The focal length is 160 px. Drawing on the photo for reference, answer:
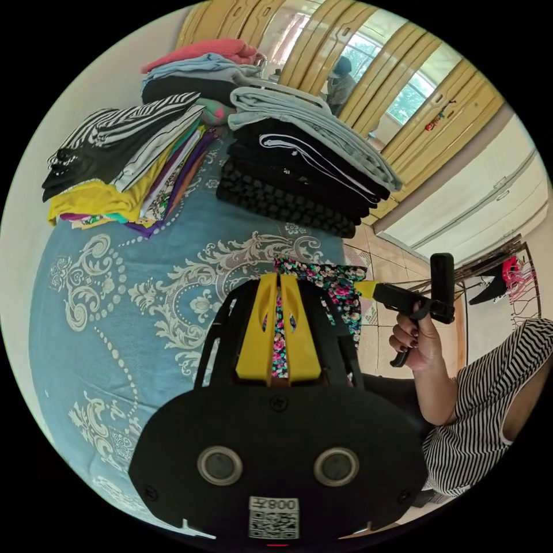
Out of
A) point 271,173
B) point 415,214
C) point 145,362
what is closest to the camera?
point 145,362

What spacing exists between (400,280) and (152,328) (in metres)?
2.15

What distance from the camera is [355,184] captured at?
34.0 centimetres

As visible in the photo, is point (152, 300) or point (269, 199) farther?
point (269, 199)

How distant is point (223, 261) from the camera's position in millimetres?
375

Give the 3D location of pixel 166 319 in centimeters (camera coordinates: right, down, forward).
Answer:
(-24.4, 8.1, 30.1)

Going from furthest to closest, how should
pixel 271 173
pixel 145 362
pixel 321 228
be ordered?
pixel 321 228, pixel 271 173, pixel 145 362

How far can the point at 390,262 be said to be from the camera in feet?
5.24

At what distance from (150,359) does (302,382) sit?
0.37 m

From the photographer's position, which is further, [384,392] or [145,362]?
[384,392]

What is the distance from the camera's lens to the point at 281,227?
451mm

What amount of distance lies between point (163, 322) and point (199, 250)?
7.44 inches

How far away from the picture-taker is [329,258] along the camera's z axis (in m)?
0.46

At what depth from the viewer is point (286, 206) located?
425mm

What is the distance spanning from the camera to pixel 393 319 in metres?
1.37

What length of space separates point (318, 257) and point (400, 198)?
4.980 feet

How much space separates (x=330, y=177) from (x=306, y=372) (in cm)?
43.1

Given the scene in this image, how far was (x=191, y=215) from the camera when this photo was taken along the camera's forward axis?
38.9 cm

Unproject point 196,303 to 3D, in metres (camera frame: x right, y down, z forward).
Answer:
(-0.181, 0.048, 0.330)

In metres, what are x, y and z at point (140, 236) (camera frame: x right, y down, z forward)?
(-0.374, -0.124, 0.335)

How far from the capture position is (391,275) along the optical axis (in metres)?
1.54

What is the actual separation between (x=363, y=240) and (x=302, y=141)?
1523mm

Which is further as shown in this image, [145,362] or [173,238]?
[173,238]
